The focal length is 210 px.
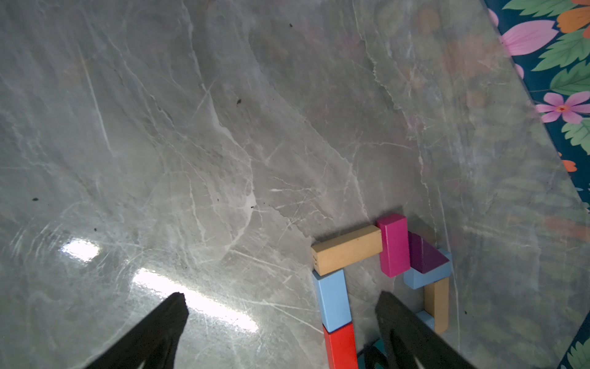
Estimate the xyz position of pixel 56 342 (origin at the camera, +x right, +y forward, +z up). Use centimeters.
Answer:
(-17.4, 15.4, -11.0)

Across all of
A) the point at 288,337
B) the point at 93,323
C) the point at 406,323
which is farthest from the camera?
the point at 288,337

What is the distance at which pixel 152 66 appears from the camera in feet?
0.489

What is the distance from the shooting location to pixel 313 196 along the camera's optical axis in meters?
0.203

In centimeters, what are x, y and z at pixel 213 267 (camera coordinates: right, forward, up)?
(-6.6, 18.2, -6.8)

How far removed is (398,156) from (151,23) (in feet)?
0.802

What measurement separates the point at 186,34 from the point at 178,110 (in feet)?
0.171

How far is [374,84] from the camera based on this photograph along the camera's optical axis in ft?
0.674

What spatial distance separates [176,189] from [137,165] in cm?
3.1

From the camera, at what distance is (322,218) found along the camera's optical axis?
0.209 m

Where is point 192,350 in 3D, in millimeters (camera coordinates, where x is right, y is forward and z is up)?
(-86, 187, -140)

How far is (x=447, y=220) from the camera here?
26.5 cm

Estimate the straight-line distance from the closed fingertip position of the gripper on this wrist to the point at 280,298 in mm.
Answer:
125

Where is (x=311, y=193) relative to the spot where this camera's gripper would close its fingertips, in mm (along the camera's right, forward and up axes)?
(22, 106, 43)

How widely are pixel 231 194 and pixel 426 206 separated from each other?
0.228 meters

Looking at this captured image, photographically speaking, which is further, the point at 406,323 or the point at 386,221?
the point at 386,221

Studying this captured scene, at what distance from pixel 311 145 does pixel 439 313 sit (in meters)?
0.262

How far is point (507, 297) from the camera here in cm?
33.3

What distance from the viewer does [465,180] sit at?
10.44 inches

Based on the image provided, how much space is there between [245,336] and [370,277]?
148 mm

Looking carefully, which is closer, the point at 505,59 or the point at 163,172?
the point at 163,172

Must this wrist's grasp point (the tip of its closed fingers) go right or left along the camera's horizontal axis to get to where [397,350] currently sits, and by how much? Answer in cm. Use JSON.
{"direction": "right", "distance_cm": 4.4}

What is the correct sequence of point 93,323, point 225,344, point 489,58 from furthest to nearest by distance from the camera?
point 489,58
point 225,344
point 93,323

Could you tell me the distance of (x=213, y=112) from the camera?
16.5 cm

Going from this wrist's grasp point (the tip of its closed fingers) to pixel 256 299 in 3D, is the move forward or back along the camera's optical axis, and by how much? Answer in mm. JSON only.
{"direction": "forward", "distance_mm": 104}

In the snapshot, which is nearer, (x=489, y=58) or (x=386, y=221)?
(x=386, y=221)

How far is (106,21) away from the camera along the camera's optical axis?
0.138 meters
